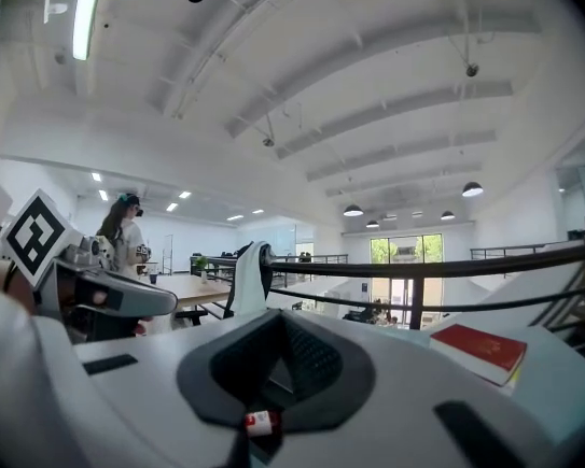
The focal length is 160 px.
1. what depth is pixel [361, 139] at
Roughly is fine. Answer in a sentence.
The range from the camera to pixel [361, 139] is 3.5 m.
2. Find which of pixel [272, 194] and pixel [419, 256] lies farther from the camera. Answer in a sentence.
Comparing pixel [419, 256] and pixel [272, 194], the more distant object is pixel [419, 256].
3. Where along the depth axis is pixel [387, 193], counting from the camera? Roughly is fine. Answer in a sentence.
Pixel [387, 193] appears at a camera distance of 5.6 m.
